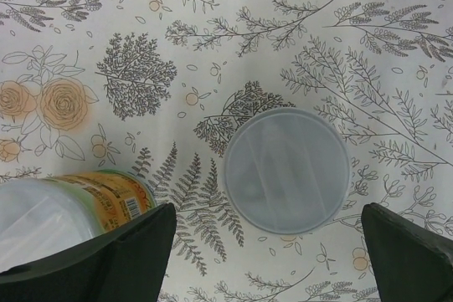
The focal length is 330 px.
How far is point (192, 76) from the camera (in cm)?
23.8
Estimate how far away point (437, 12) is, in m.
0.226
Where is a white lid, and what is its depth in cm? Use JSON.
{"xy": [287, 159], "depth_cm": 16.9}
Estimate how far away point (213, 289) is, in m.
0.250
